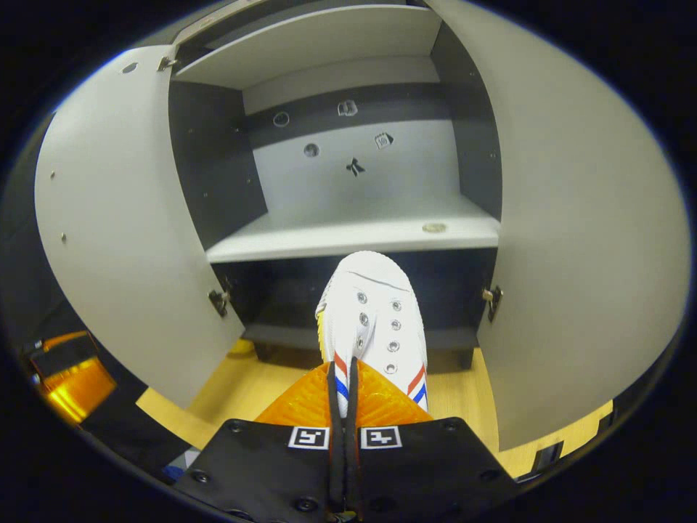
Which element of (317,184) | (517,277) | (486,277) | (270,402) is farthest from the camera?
(317,184)

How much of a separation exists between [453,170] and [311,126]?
351mm

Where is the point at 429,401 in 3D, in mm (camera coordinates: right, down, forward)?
(148, 283, 323)

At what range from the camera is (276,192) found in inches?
22.13

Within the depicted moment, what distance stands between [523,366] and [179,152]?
0.620 m

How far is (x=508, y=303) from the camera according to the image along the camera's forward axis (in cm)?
22.4

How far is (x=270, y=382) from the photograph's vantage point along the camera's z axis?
395 millimetres

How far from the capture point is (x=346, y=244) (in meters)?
0.299

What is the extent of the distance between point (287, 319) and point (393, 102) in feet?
1.899

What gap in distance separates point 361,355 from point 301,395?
0.057 m

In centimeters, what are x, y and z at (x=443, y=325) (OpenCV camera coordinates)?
(15.9, 12.1, 34.7)

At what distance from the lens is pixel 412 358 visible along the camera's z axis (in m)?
0.142

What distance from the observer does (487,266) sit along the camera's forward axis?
0.288m

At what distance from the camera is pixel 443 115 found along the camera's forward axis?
38.6 cm

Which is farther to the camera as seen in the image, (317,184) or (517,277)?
(317,184)

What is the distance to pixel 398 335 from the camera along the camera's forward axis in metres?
0.153

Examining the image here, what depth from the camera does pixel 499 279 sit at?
249mm

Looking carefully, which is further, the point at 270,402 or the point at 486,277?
the point at 270,402

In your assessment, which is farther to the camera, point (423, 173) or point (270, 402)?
point (423, 173)

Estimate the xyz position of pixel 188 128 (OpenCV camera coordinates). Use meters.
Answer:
(-0.309, -0.300, 0.292)

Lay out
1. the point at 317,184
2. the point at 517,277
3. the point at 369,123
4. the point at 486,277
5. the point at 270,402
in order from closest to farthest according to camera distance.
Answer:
the point at 517,277 → the point at 486,277 → the point at 270,402 → the point at 369,123 → the point at 317,184

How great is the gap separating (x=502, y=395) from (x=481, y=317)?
145 millimetres

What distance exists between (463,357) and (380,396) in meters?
0.375
